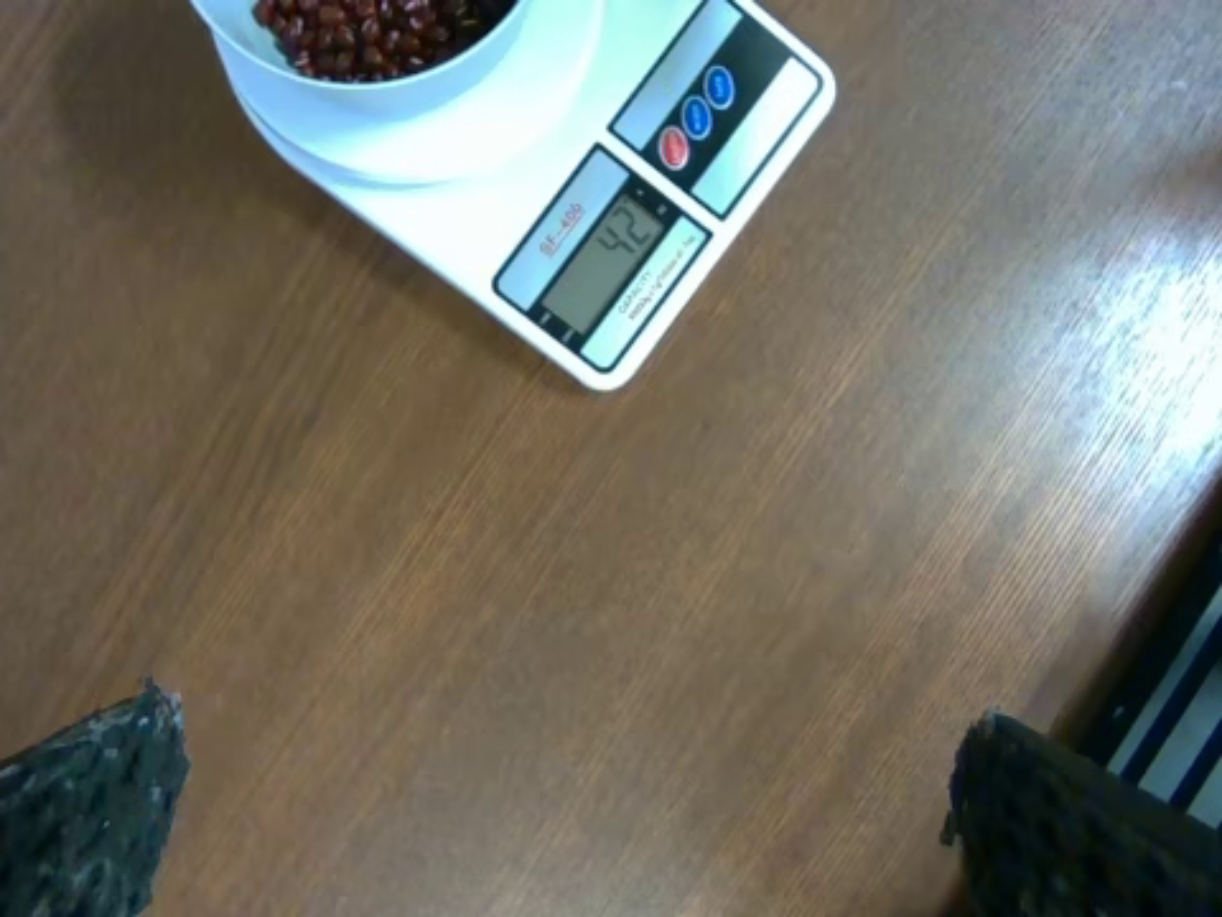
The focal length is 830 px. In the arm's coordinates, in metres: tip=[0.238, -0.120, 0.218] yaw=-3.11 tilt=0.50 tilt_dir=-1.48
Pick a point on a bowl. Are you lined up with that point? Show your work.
Bowl: pixel (238, 36)
Going straight down, the gripper lands at: (599, 574)
Error right in the image: about -0.113 m
Error up in the image: about 0.172 m
Image right, in the arm's axes = (cos(yaw), sin(yaw)) = (cos(-3.11), sin(-3.11)) = (-1.000, -0.032)
Image up, in the arm's axes = (-sin(yaw), cos(yaw)) = (0.032, -1.000)
Move = error right * image right + error up * image up = -0.113 * (-1.000, -0.032) + 0.172 * (0.032, -1.000) = (0.119, -0.168) m
Target = tip + move = (0.238, -0.120) + (0.119, -0.168) = (0.357, -0.288) m
Length of the move = sqrt(0.119^2 + (-0.168)^2) = 0.206 m
Lined up (within 0.02 m)? 0.206 >= 0.02, so no
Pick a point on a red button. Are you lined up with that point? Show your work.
Red button: pixel (673, 141)
Going straight down, the gripper lands at: (599, 574)
Error right in the image: about 0.026 m
Error up in the image: about 0.164 m
Image right, in the arm's axes = (cos(yaw), sin(yaw)) = (cos(-3.11), sin(-3.11)) = (-1.000, -0.032)
Image up, in the arm's axes = (-sin(yaw), cos(yaw)) = (0.032, -1.000)
Move = error right * image right + error up * image up = 0.026 * (-1.000, -0.032) + 0.164 * (0.032, -1.000) = (-0.021, -0.165) m
Target = tip + move = (0.238, -0.120) + (-0.021, -0.165) = (0.217, -0.285) m
Length of the move = sqrt((-0.021)^2 + (-0.165)^2) = 0.166 m
Lined up (within 0.02 m)? 0.166 >= 0.02, so no
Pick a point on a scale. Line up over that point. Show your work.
Scale: pixel (571, 187)
Going straight down, the gripper lands at: (599, 574)
Error right in the image: about -0.011 m
Error up in the image: about 0.144 m
Image right, in the arm's axes = (cos(yaw), sin(yaw)) = (cos(-3.11), sin(-3.11)) = (-1.000, -0.032)
Image up, in the arm's axes = (-sin(yaw), cos(yaw)) = (0.032, -1.000)
Move = error right * image right + error up * image up = -0.011 * (-1.000, -0.032) + 0.144 * (0.032, -1.000) = (0.016, -0.144) m
Target = tip + move = (0.238, -0.120) + (0.016, -0.144) = (0.254, -0.264) m
Length of the move = sqrt(0.016^2 + (-0.144)^2) = 0.145 m
Lined up before moving (within 0.02 m)? 0.145 >= 0.02, so no
